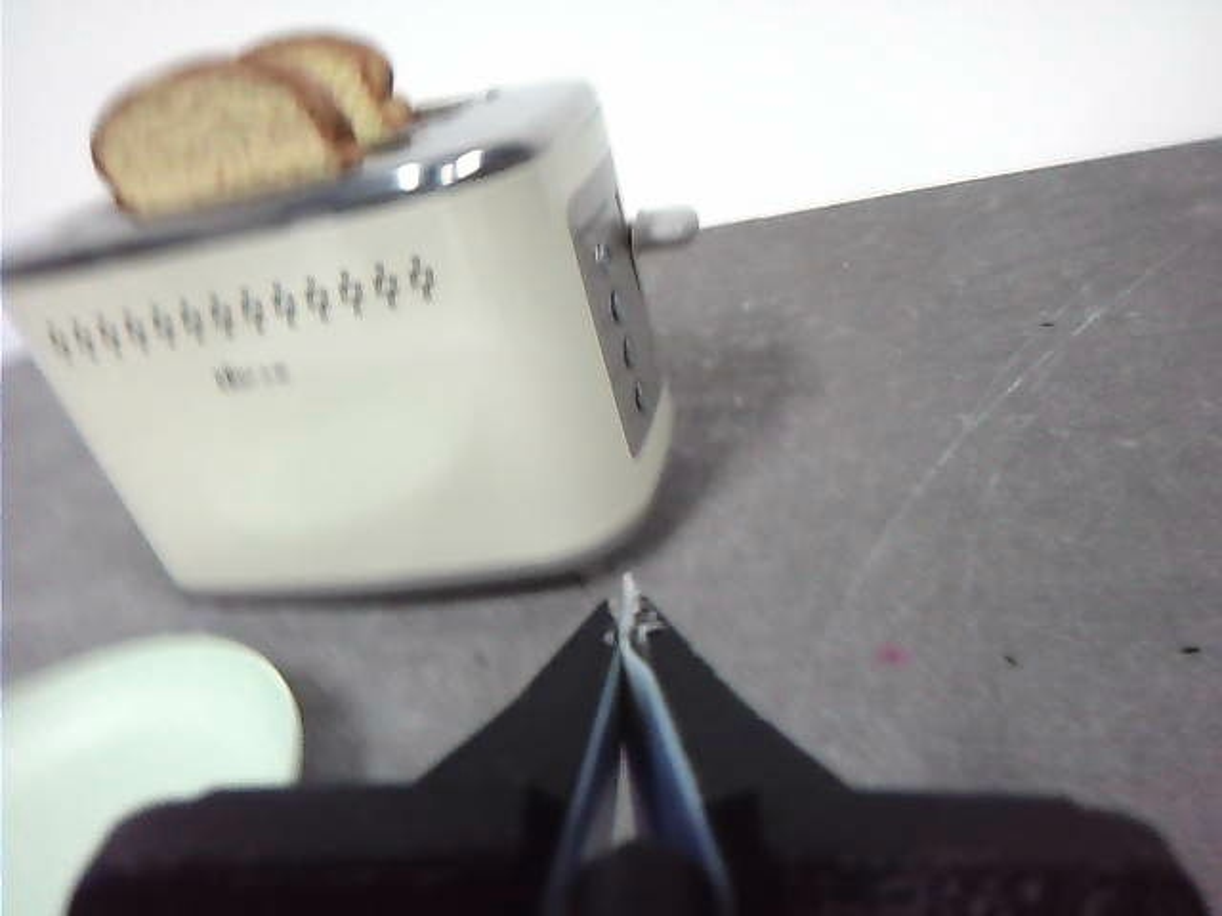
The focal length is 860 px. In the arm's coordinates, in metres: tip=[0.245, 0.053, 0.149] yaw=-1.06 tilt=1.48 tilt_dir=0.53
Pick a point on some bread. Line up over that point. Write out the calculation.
Bread: at (214, 132)
Where the gripper would land: below the image
Gap right in the image ≈ -0.136 m
Gap up in the image ≈ 0.228 m
Image right, in the arm's axes = (cos(yaw), sin(yaw)) = (cos(-1.06), sin(-1.06)) = (0.489, -0.872)
Image up, in the arm's axes = (-sin(yaw), cos(yaw)) = (0.872, 0.489)
Move = gap right · image right + gap up · image up = -0.136 · (0.489, -0.872) + 0.228 · (0.872, 0.489) = (0.132, 0.230) m
New position = tip + move = (0.245, 0.053) + (0.132, 0.230) = (0.377, 0.283) m
Length of the move = √(0.132² + 0.230²) = 0.265 m
Lined up already (within 0.02 m)? 0.265 ≥ 0.02, so no
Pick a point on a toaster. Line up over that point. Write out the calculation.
Toaster: at (379, 376)
Where the gripper would land: below the image
Gap right in the image ≈ -0.095 m
Gap up in the image ≈ 0.190 m
Image right, in the arm's axes = (cos(yaw), sin(yaw)) = (cos(-1.06), sin(-1.06)) = (0.489, -0.872)
Image up, in the arm's axes = (-sin(yaw), cos(yaw)) = (0.872, 0.489)
Move = gap right · image right + gap up · image up = -0.095 · (0.489, -0.872) + 0.190 · (0.872, 0.489) = (0.119, 0.176) m
New position = tip + move = (0.245, 0.053) + (0.119, 0.176) = (0.364, 0.229) m
Length of the move = √(0.119² + 0.176²) = 0.212 m
Lined up already (within 0.02 m)? 0.212 ≥ 0.02, so no
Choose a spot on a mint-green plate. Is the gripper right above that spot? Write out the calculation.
Mint-green plate: at (128, 726)
Where the gripper would land: below the image
Gap right in the image ≈ -0.233 m
Gap up in the image ≈ 0.157 m
Image right, in the arm's axes = (cos(yaw), sin(yaw)) = (cos(-1.06), sin(-1.06)) = (0.489, -0.872)
Image up, in the arm's axes = (-sin(yaw), cos(yaw)) = (0.872, 0.489)
Move = gap right · image right + gap up · image up = -0.233 · (0.489, -0.872) + 0.157 · (0.872, 0.489) = (0.023, 0.280) m
New position = tip + move = (0.245, 0.053) + (0.023, 0.280) = (0.268, 0.333) m
Length of the move = √(0.023² + 0.280²) = 0.281 m
Lined up (within 0.02 m)? 0.281 ≥ 0.02, so no
